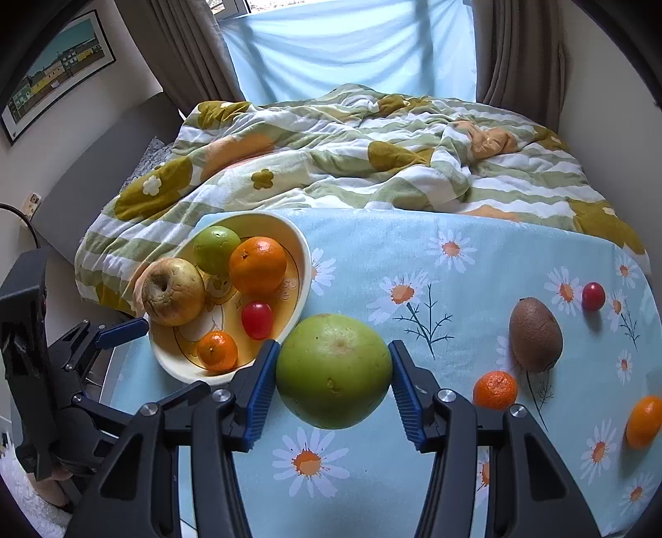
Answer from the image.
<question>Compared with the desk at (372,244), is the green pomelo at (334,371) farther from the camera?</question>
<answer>Nope</answer>
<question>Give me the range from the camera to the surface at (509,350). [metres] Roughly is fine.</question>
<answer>0.18 metres</answer>
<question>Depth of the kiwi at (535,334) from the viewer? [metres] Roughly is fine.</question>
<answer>0.15 metres</answer>
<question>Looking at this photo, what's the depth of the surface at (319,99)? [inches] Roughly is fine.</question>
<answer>37 inches</answer>
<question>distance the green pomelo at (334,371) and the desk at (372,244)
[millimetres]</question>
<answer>195 millimetres</answer>
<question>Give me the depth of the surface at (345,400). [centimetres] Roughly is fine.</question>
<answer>9 centimetres</answer>
